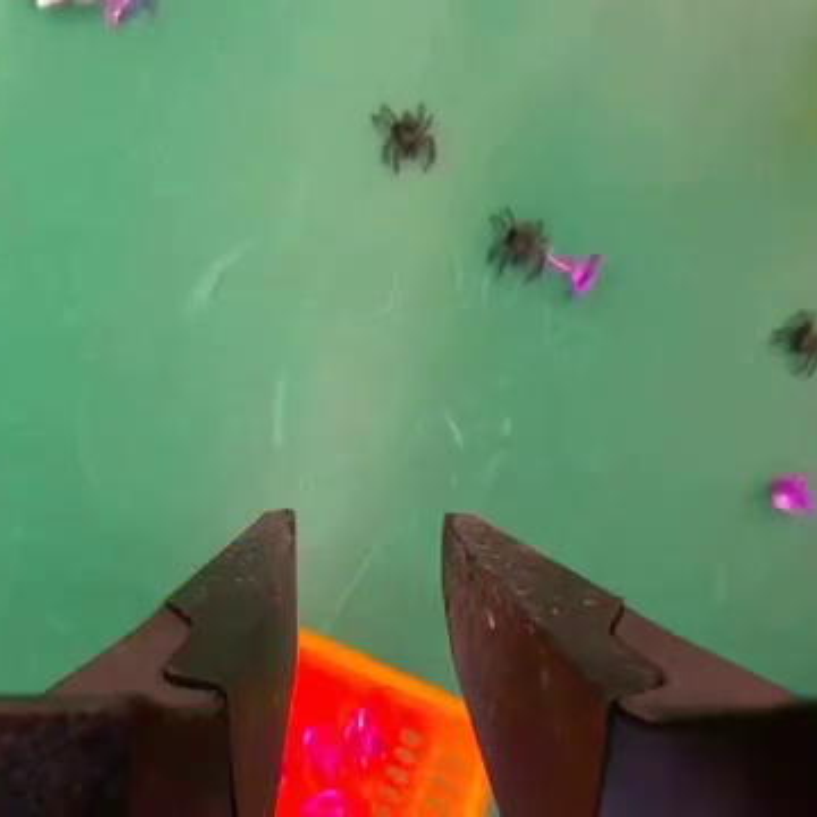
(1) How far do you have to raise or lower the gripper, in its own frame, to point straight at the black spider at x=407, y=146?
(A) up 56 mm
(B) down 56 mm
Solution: (A)
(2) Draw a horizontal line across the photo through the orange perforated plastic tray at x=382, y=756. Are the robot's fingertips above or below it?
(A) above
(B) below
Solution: (A)
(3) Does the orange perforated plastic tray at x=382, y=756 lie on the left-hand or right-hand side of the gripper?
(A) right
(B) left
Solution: (A)
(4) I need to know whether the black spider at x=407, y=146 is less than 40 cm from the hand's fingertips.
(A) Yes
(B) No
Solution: (A)
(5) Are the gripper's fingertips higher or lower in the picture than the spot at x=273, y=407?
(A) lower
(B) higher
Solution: (A)
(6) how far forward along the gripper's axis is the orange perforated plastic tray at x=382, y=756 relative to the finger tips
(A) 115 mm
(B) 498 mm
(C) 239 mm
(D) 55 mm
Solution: (A)
